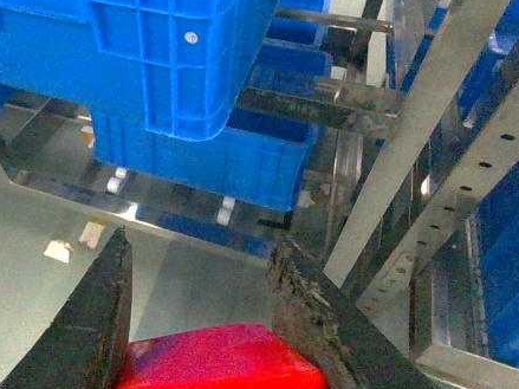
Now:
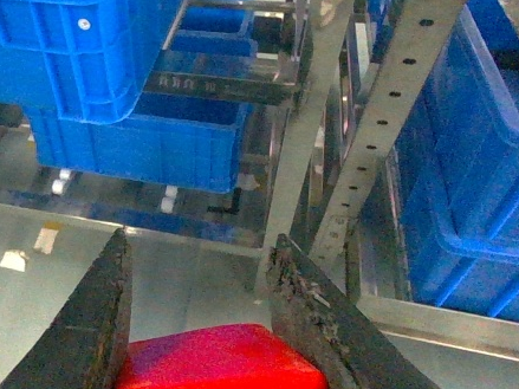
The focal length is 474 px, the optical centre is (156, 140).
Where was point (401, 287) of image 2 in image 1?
[475, 339]
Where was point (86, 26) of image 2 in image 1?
[193, 40]
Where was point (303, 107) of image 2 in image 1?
[400, 139]
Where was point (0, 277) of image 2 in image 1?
[44, 265]
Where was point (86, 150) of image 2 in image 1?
[146, 151]
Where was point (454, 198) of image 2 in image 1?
out of view
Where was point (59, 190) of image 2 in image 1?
[114, 189]
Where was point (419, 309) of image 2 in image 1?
[494, 365]
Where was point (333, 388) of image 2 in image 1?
on the gripper
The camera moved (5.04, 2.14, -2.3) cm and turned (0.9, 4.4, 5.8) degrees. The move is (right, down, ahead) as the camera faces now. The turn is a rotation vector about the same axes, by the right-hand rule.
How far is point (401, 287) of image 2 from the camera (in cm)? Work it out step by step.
Match in image 1: (475, 339)
Lens distortion: small
Without the rotation = (475, 339) rotated by (-0.9, -4.4, -5.8) degrees = (444, 308)
Disparity in x = 444 - 401 = 43 px
Pixels from centre = 444 - 156 = 288 px
Depth = (focal length * move right - pixels from centre * move ahead) / disparity = (474 * 5.04 - 288 * (-2.3)) / 43 = (2388.96 - (-662.4)) / 43 = 3051.36 / 43 = 71.0 cm
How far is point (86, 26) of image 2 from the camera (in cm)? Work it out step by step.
Match in image 1: (193, 40)
Lens distortion: small
Without the rotation = (193, 40) rotated by (-0.9, -4.4, -5.8) degrees = (147, 47)
Disparity in x = 147 - 86 = 61 px
Pixels from centre = 147 - 156 = -9 px
Depth = (focal length * move right - pixels from centre * move ahead) / disparity = (474 * 5.04 - (-9) * (-2.3)) / 61 = (2388.96 - 20.7) / 61 = 2368.26 / 61 = 38.8 cm
